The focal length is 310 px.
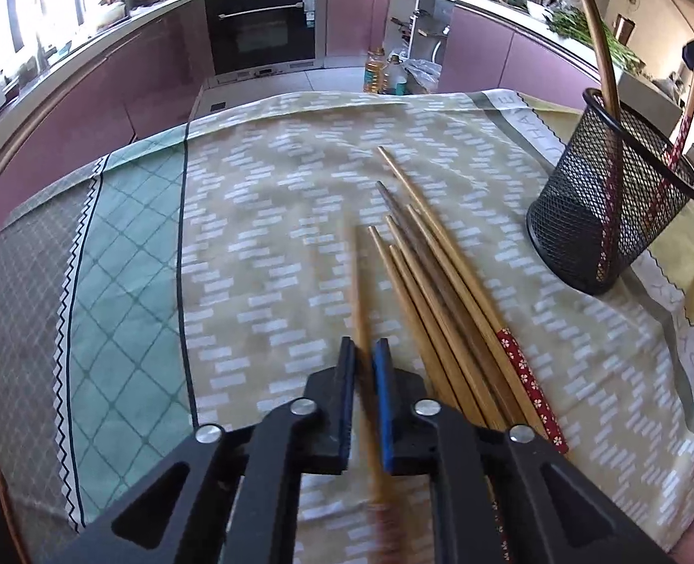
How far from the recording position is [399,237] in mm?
162

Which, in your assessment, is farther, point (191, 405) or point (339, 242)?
point (339, 242)

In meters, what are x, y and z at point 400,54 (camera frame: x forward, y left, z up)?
(1.477, -0.307, 1.380)

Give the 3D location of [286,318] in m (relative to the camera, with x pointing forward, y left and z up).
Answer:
(0.138, 0.028, -0.017)

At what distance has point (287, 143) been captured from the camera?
19.7 centimetres

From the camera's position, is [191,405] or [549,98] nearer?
[191,405]

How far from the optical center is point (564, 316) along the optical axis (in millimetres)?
140

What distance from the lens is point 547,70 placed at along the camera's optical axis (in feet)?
1.928

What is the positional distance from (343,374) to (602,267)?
156 mm

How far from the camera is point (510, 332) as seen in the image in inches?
5.27

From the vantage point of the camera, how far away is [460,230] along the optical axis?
0.552ft

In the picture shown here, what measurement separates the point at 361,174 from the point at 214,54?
2278mm

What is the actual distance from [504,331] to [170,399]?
0.159 meters

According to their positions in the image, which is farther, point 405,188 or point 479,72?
point 479,72

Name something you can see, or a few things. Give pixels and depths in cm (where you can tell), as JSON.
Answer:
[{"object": "black mesh holder", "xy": [609, 202]}, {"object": "patterned tablecloth", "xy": [270, 247], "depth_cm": 15.8}]

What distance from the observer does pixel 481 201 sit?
18.1cm

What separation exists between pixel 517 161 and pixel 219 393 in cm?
25.7

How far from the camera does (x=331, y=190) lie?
180mm
